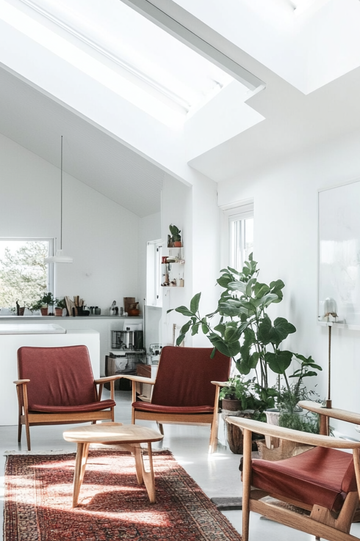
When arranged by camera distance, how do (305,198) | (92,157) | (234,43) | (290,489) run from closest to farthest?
(290,489)
(234,43)
(305,198)
(92,157)

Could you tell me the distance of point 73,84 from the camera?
679cm

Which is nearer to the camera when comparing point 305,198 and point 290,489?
point 290,489

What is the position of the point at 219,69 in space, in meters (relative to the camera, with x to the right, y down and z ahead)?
(0.32, -1.64, 5.92)

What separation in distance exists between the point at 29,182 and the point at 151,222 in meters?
1.89

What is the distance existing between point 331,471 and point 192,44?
9.03 feet

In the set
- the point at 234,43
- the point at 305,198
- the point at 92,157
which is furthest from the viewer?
the point at 92,157

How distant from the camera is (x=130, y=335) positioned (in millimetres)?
10103

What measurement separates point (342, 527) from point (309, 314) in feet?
7.78

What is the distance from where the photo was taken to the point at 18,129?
970 cm

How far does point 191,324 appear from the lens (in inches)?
261

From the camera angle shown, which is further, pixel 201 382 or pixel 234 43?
pixel 201 382

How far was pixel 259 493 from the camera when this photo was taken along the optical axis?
11.0ft

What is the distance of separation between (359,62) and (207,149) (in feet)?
9.06

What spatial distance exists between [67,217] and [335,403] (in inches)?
265

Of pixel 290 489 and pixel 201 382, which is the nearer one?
pixel 290 489

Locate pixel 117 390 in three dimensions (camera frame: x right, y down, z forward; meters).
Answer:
(-0.80, 1.53, 9.05)

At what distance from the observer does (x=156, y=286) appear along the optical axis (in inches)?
394

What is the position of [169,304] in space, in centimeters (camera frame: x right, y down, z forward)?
(-12, 38, 810)

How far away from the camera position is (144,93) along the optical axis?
703 cm

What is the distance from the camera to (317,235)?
495 centimetres

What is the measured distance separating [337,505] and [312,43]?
2665mm

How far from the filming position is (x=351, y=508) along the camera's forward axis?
9.52 ft
